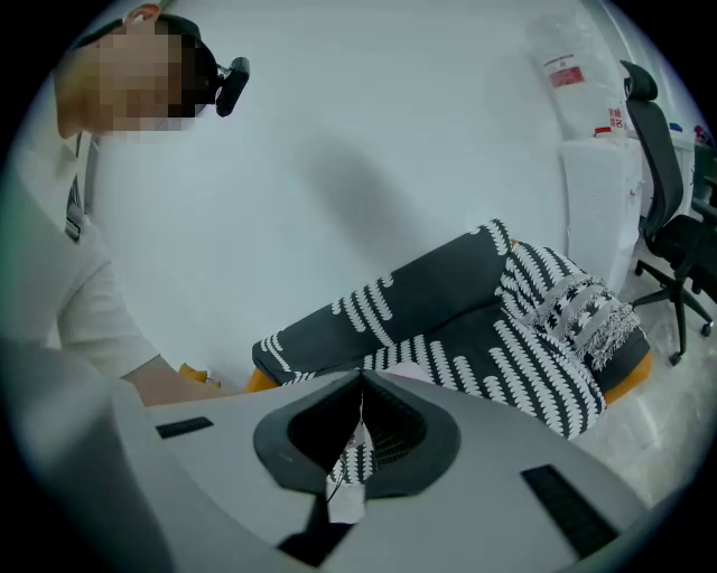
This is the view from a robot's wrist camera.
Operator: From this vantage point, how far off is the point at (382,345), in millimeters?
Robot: 788 millimeters
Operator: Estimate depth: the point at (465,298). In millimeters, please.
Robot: 624 millimeters
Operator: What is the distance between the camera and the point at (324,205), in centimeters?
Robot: 57.0 centimeters
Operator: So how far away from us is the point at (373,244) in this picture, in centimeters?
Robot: 63.8 centimeters
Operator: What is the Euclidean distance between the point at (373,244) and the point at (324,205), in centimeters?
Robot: 23.5 centimeters
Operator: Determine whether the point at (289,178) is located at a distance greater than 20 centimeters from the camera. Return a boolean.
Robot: true
